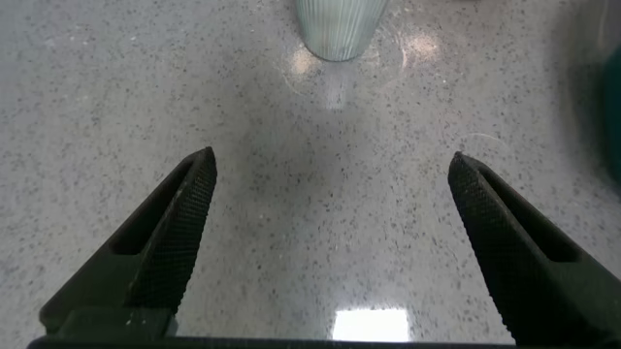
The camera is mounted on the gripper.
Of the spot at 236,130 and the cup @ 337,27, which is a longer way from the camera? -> the spot at 236,130
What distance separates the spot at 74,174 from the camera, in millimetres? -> about 292 mm
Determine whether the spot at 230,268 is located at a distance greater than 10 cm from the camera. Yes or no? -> yes
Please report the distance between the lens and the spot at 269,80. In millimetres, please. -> about 304 mm
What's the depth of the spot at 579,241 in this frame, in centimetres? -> about 27.2 cm
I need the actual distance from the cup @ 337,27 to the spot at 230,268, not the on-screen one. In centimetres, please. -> about 21.9 cm
